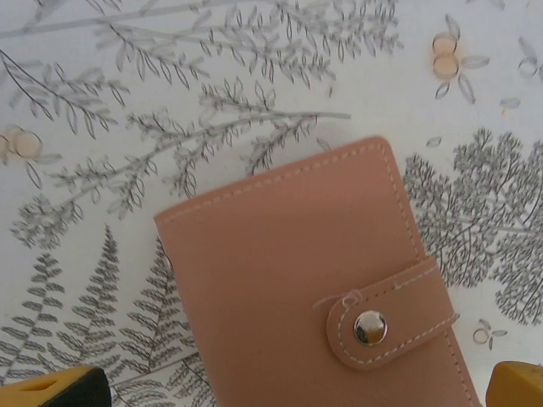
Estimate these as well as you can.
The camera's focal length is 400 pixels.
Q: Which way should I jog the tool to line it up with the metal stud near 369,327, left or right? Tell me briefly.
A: Confirmed: right.
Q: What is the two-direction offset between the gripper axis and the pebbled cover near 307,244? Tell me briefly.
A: Move the gripper 0.3 centimeters right and 1.8 centimeters up.
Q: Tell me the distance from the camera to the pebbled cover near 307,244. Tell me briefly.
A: Estimated at 12.0 centimeters.
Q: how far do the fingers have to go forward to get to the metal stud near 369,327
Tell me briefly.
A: 2.4 centimeters from the fingertips.
